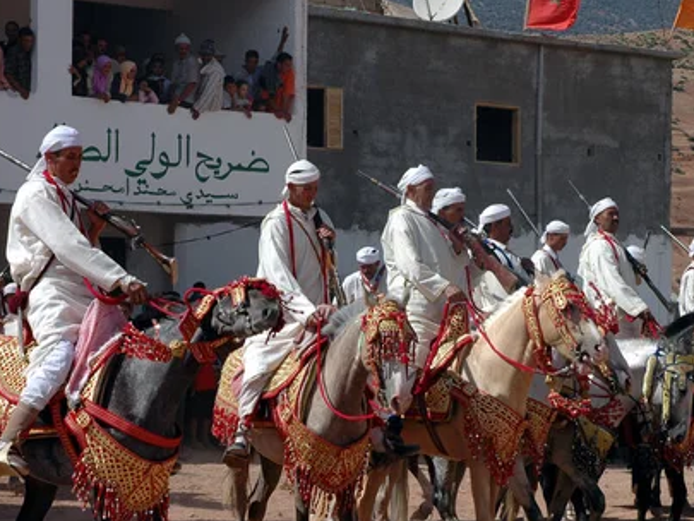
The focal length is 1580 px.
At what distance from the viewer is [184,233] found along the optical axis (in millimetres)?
24120

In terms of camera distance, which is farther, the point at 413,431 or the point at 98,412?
the point at 413,431

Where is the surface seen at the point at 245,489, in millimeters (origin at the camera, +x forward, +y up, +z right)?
(11923, -1730, -765)

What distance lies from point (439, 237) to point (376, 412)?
8.17 ft

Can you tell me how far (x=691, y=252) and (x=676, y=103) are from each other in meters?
52.1

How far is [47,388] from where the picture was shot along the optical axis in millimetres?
9095

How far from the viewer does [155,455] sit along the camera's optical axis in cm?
898

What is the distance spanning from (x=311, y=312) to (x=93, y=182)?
1157 cm

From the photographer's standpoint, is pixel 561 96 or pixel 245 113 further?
pixel 561 96

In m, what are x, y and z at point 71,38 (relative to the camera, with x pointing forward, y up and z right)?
(21.35, 2.99, -3.72)

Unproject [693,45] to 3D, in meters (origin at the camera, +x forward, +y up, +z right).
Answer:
(77.42, 10.61, 17.07)

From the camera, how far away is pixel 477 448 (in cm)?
1084

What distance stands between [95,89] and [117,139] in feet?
2.41

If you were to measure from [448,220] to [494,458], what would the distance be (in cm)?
245

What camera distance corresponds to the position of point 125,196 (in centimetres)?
2163

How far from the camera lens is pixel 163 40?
25052mm

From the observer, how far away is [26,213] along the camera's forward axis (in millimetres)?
9331

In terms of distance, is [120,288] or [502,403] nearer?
[120,288]

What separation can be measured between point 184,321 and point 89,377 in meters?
0.70

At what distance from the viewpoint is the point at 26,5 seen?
76.4 feet

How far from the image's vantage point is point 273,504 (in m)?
16.6

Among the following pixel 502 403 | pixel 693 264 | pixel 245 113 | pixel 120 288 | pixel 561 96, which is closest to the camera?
pixel 120 288

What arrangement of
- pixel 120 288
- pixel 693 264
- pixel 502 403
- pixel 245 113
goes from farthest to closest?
pixel 245 113
pixel 693 264
pixel 502 403
pixel 120 288
